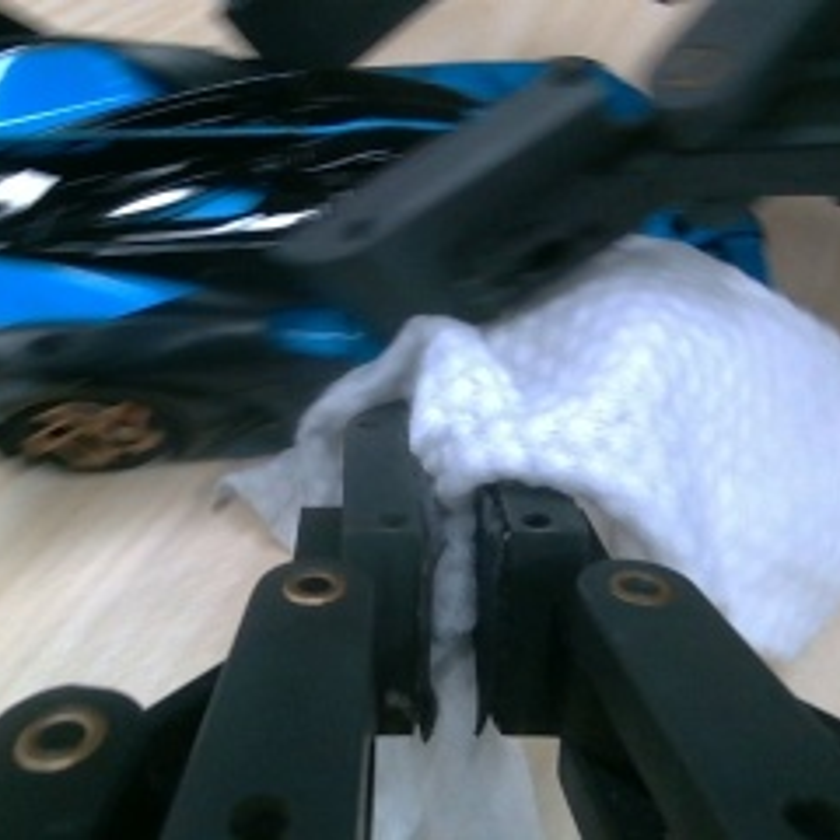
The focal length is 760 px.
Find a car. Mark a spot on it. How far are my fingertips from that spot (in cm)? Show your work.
Where the fingertips would meet: pixel (426, 470), depth ≈ 11.4 cm
Car: pixel (64, 183), depth ≈ 10.3 cm
Ahead = object depth − fingertip depth = 10.3 − 11.4 = -1.1 cm
Right of the fingertips ≈ -5.0 cm
Down from the fingertips ≈ -4.0 cm
Total distance = √(ahead² + right² + down²) = √((-1.1)² + (-5.0)² + (-4.0)²) = 6.5 cm
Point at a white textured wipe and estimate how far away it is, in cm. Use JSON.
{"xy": [614, 425], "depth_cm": 7.8}
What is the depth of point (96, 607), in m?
0.102
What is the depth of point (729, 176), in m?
0.074
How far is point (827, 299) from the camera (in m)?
0.160
